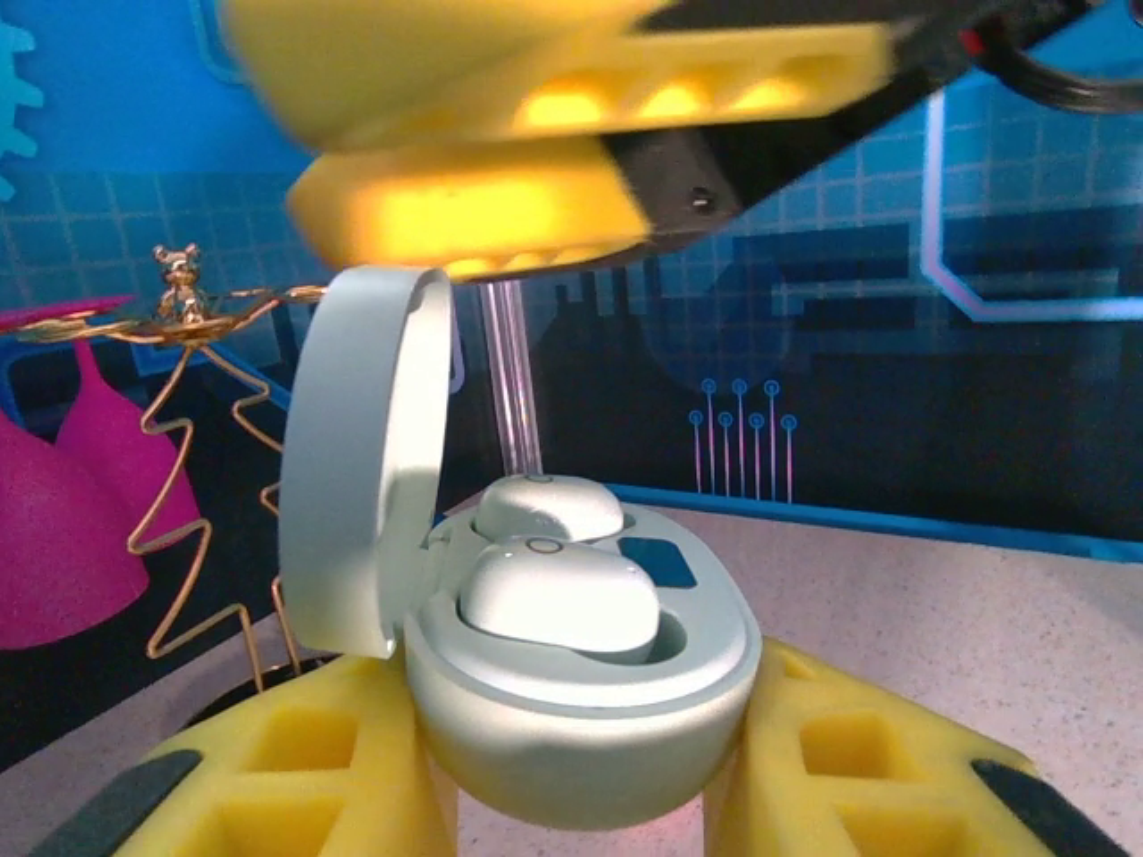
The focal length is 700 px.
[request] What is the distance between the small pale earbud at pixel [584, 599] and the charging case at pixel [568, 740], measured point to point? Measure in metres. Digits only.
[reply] 0.014
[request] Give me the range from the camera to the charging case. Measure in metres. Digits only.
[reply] 0.061
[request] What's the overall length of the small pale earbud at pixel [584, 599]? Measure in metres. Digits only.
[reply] 0.020
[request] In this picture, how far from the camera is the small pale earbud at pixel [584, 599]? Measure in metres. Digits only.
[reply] 0.069
